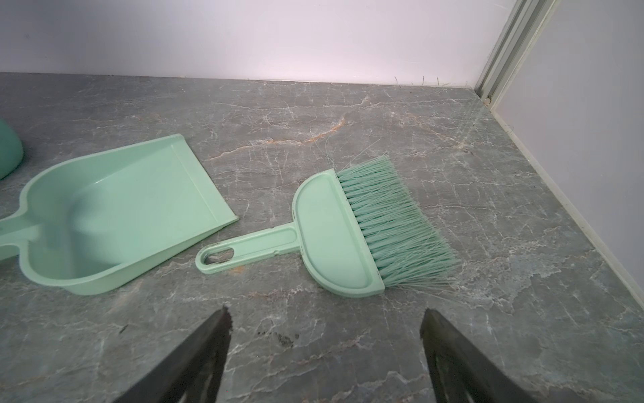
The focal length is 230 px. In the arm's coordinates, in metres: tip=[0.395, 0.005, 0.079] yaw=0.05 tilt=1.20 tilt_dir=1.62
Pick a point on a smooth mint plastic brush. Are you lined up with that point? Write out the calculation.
Smooth mint plastic brush: at (363, 235)
Going straight down, the gripper lands at: (324, 355)
Offset right in the image ≈ 0.036 m
Offset up in the image ≈ 0.083 m
Image right, in the arm's axes = (cos(yaw), sin(yaw)) = (cos(0.05), sin(0.05)) = (0.999, 0.050)
Image up, in the arm's axes = (-sin(yaw), cos(yaw)) = (-0.050, 0.999)
Move = offset right × image right + offset up × image up = 0.036 × (0.999, 0.050) + 0.083 × (-0.050, 0.999) = (0.032, 0.085) m
Goal = tip + move = (0.395, 0.005) + (0.032, 0.085) = (0.427, 0.090) m
Distance to move = √(0.032² + 0.085²) = 0.091 m
Lined up (within 0.02 m)? 0.091 ≥ 0.02, so no
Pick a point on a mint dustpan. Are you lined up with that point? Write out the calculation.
Mint dustpan: at (119, 207)
Going straight down, the gripper lands at: (324, 355)
Offset right in the image ≈ -0.191 m
Offset up in the image ≈ 0.109 m
Image right, in the arm's axes = (cos(yaw), sin(yaw)) = (cos(0.05), sin(0.05)) = (0.999, 0.050)
Image up, in the arm's axes = (-sin(yaw), cos(yaw)) = (-0.050, 0.999)
Move = offset right × image right + offset up × image up = -0.191 × (0.999, 0.050) + 0.109 × (-0.050, 0.999) = (-0.196, 0.099) m
Goal = tip + move = (0.395, 0.005) + (-0.196, 0.099) = (0.199, 0.104) m
Distance to move = √((-0.196)² + 0.099²) = 0.220 m
Lined up (within 0.02 m)? 0.220 ≥ 0.02, so no
